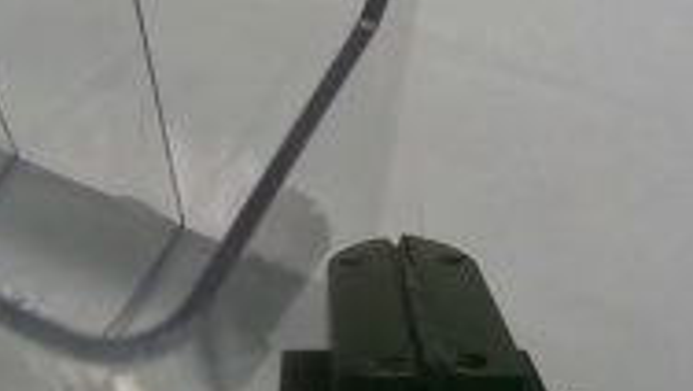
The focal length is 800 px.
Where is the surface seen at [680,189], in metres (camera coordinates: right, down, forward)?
(0.074, -0.001, 0.180)

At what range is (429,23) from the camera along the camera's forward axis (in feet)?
0.683

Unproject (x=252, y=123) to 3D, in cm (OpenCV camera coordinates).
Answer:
(-2.2, -1.6, 18.8)

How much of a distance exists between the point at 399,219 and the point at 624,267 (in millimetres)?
47

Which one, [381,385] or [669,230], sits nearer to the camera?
[381,385]

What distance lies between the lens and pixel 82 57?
0.199 metres

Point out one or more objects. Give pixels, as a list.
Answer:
- clear divided box (5,189)

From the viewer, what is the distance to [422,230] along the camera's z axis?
170 mm

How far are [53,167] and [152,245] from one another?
32mm

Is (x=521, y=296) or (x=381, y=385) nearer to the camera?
(x=381, y=385)

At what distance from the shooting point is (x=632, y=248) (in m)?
0.170

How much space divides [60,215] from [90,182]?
0.034 feet

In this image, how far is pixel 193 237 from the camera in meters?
0.168

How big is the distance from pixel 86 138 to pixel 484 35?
0.101 meters

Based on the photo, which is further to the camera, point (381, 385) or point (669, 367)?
point (669, 367)

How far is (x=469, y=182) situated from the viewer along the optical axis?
0.178 m

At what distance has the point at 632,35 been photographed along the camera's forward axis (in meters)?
0.209

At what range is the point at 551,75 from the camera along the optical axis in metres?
0.200
